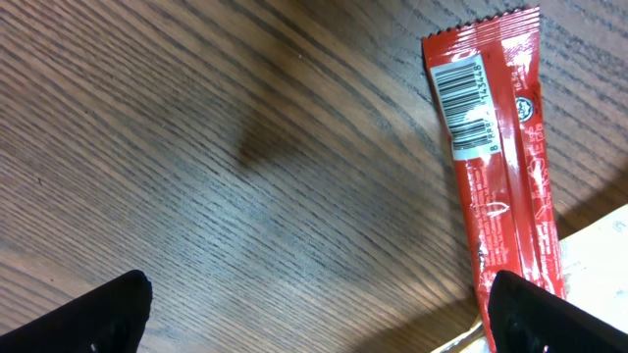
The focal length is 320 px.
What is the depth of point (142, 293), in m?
0.092
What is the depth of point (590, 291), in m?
0.134
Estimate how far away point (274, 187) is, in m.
0.129
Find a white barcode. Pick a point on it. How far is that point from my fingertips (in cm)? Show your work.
Where the fingertips would meet: at (312, 289), depth ≈ 9.5 cm
White barcode: at (463, 91), depth ≈ 10.4 cm
Ahead = object depth - fingertip depth = 10.4 - 9.5 = 0.9 cm
Right of the fingertips ≈ 5.0 cm
Down from the fingertips ≈ -6.2 cm
Straight-line distance = √(ahead² + right² + down²) = √(0.9² + 5.0² + (-6.2)²) = 8.0 cm
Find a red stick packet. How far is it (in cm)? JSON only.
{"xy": [481, 54], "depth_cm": 10.0}
